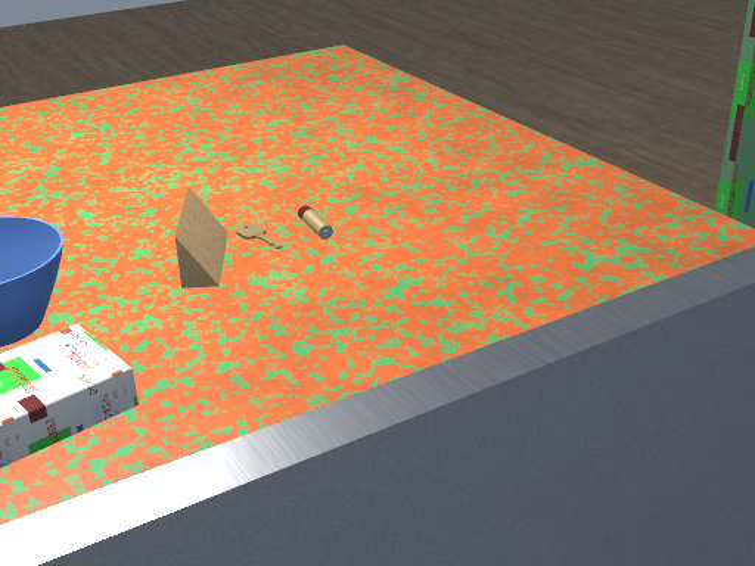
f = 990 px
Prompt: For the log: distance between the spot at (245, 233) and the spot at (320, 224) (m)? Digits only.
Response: 0.07

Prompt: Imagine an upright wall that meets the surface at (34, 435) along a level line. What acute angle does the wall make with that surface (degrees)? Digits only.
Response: 0

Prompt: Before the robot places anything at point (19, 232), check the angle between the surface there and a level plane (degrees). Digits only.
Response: 73

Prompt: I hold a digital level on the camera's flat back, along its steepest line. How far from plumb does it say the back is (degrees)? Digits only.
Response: 29

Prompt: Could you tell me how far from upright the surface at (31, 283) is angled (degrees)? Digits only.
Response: 17

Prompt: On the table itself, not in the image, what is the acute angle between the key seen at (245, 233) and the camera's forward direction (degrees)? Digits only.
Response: 42

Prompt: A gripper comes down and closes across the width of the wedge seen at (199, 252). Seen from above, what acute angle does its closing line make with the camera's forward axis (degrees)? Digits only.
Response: 86

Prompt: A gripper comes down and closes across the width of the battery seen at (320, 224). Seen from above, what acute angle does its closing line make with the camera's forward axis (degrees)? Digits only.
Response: 63

